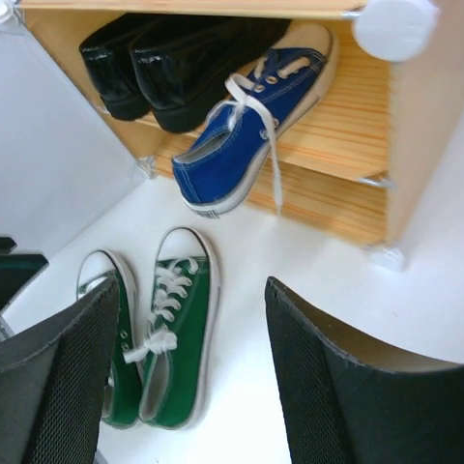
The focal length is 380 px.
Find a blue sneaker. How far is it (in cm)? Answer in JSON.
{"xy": [215, 174], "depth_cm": 33.2}
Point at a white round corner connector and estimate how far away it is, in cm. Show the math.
Pixel: (393, 29)
Opposite edges: (354, 30), (432, 30)
Size in pixels = 432 - 354 = 78 px
True size: about 3.7 cm
Depth = focal length * true size / size in pixels = 380 * 3.7 / 78 = 18.0 cm
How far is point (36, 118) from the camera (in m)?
0.493
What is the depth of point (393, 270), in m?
0.429
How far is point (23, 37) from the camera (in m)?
0.423
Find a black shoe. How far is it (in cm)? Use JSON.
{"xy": [185, 57], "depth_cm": 39.4}
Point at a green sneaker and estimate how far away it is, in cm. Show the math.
Pixel: (172, 352)
Opposite edges: (157, 426), (185, 228)
Size in pixels = sqrt((185 - 157)^2 + (426 - 228)^2) = 200 px
True size: about 24.9 cm
Depth = focal length * true size / size in pixels = 380 * 24.9 / 200 = 47.3 cm
